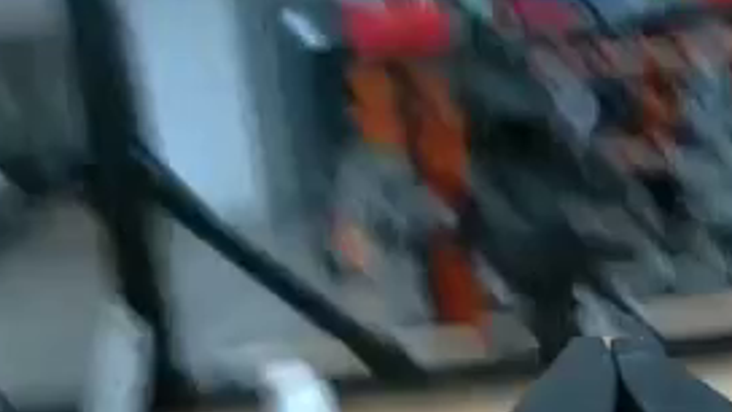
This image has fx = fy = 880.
Could you estimate how far pixel (259, 389) is from the camera?

Approximately 33.1 inches

Could you estimate how far pixel (698, 168) is from the camera?

Approximately 89.3 inches

Could you estimate how far pixel (418, 370) is from the camera?

Approximately 30.6 inches

Could you estimate how far pixel (305, 130) is from the camera?

Approximately 165.3 inches

